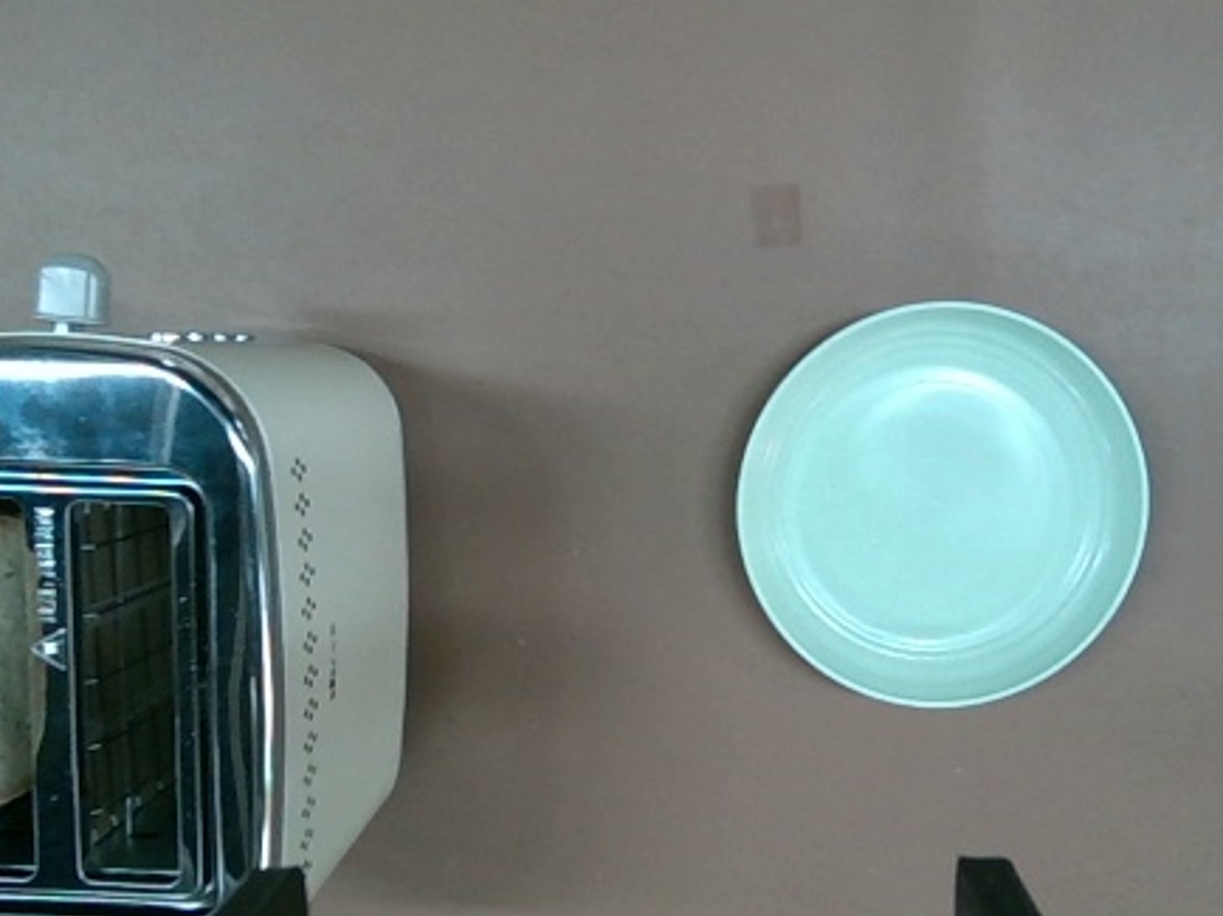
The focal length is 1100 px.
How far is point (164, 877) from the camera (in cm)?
39.5
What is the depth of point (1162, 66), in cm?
52.8
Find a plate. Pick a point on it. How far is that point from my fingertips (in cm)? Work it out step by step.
Where the fingertips would meet: at (639, 887), depth ≈ 16.4 cm
Plate: at (945, 477), depth ≈ 54.4 cm
Ahead = object depth - fingertip depth = 54.4 - 16.4 = 38.0 cm
Right of the fingertips ≈ 12.8 cm
Down from the fingertips ≈ -6.1 cm
Total distance = sqrt(ahead^2 + right^2 + down^2) = sqrt(38.0^2 + 12.8^2 + (-6.1)^2) = 40.6 cm
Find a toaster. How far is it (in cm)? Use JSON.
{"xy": [201, 483], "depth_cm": 36.9}
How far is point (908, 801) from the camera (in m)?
0.57
